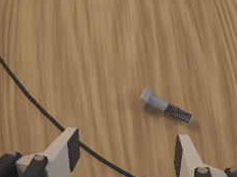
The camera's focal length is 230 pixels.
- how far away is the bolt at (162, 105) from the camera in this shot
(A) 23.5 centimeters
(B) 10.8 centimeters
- (A)
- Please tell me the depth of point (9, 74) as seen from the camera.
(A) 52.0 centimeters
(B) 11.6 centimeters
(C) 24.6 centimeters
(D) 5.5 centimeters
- (C)
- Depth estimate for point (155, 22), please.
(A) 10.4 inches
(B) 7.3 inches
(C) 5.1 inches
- (A)
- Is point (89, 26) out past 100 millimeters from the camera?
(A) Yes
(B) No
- (A)
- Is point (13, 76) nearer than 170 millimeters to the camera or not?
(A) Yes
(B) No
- (B)
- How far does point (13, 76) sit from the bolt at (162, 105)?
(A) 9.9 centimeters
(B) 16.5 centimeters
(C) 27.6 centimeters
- (B)
